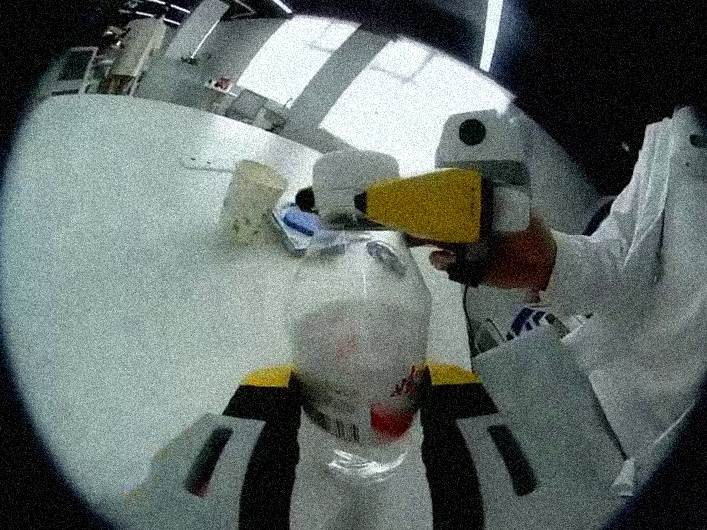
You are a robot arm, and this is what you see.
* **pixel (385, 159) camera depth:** 7.6 centimetres
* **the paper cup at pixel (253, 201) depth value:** 21.0 centimetres
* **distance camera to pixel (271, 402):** 7.3 centimetres
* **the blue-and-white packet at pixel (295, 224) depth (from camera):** 33.9 centimetres
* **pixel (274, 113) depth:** 238.6 centimetres
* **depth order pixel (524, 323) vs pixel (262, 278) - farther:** pixel (524, 323)
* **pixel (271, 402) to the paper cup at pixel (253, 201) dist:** 19.3 centimetres
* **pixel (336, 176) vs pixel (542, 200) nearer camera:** pixel (336, 176)
